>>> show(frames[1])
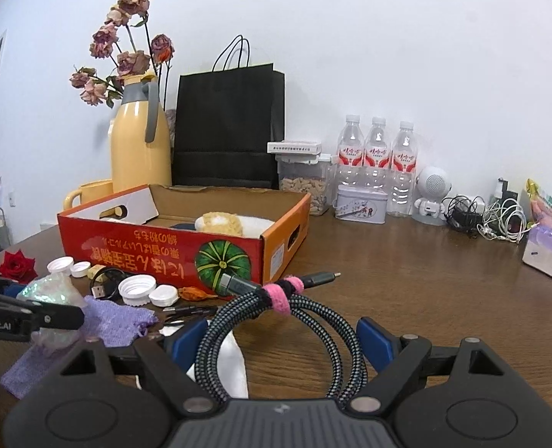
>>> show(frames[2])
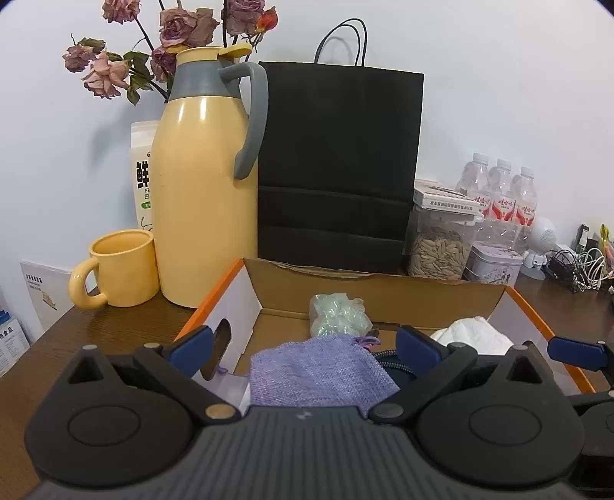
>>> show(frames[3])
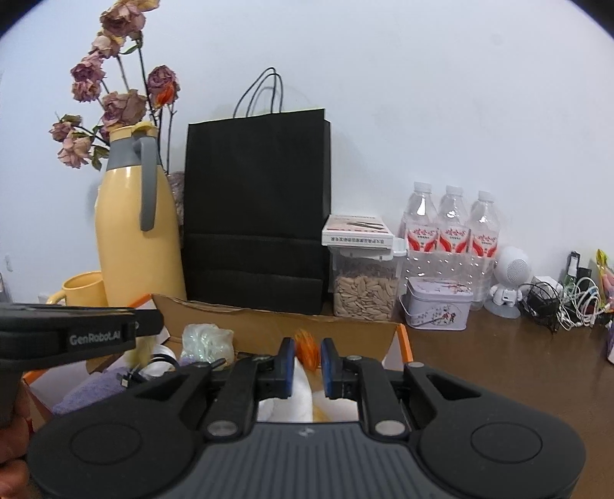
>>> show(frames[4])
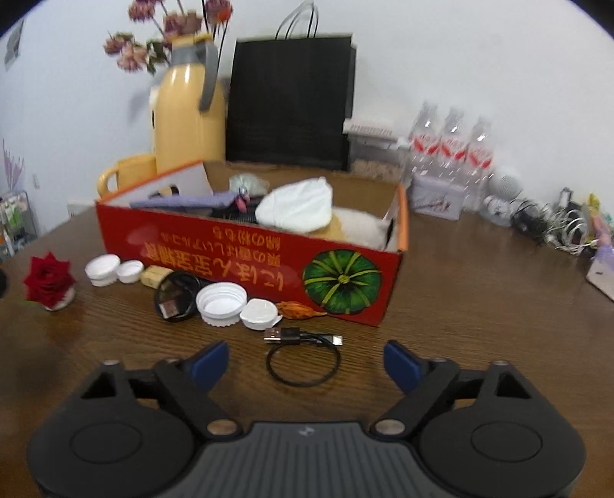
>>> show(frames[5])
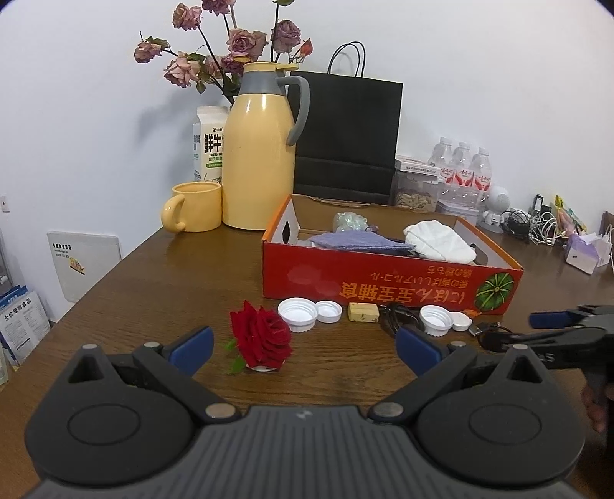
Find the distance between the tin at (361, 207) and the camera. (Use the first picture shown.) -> Relative to the camera, the tin at (361, 207) sits at a depth of 55.7 centimetres.
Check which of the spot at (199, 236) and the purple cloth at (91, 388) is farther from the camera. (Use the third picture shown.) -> Out of the spot at (199, 236) and the purple cloth at (91, 388), the one further from the camera is the spot at (199, 236).
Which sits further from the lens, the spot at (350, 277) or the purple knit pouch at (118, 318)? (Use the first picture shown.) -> Between the purple knit pouch at (118, 318) and the spot at (350, 277), the more distant from the lens is the spot at (350, 277).
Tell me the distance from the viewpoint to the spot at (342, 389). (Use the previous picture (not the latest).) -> The spot at (342, 389) sits 17.4 centimetres from the camera.
